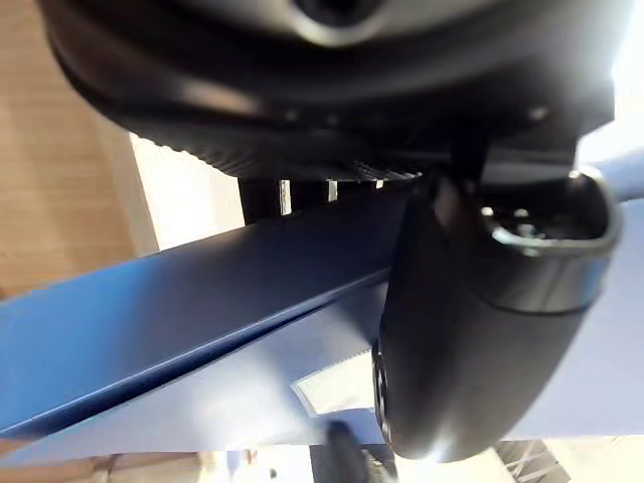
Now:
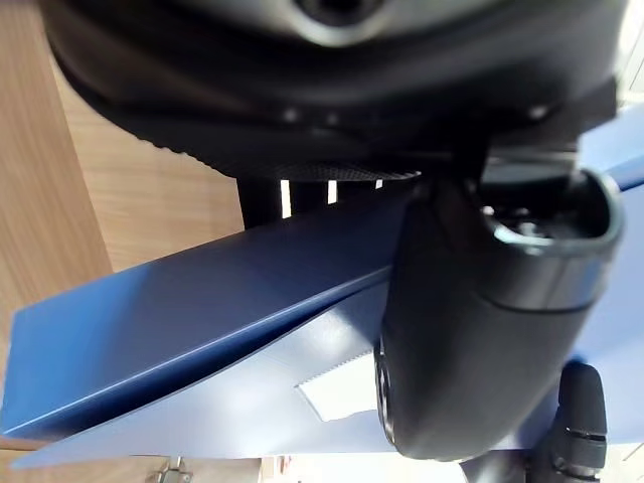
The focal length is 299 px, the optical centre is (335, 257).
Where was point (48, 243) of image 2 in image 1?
out of view
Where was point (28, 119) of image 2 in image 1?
out of view
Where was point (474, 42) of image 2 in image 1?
on the gripper
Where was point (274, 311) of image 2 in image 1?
moved
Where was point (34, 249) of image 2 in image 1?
out of view
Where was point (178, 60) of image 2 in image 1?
on the gripper
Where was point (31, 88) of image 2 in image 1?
out of view
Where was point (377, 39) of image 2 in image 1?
on the gripper
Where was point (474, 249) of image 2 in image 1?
on the gripper
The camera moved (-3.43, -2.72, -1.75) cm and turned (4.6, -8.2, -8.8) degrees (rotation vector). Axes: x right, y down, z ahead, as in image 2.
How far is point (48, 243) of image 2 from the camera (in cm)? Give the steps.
In image 1: out of view, so can't triangulate
Estimated depth ≈ 52.1 cm
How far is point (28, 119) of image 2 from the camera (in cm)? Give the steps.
In image 1: out of view, so can't triangulate
Estimated depth ≈ 46.1 cm
